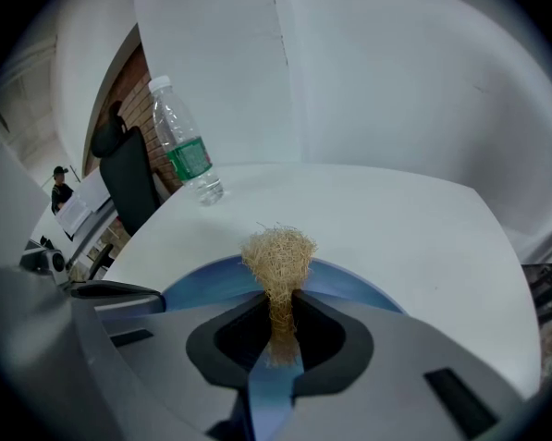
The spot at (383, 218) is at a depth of 15.7 centimeters.
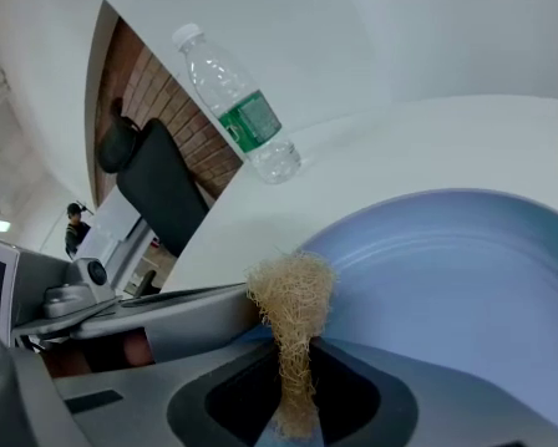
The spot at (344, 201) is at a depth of 18.0 centimeters.
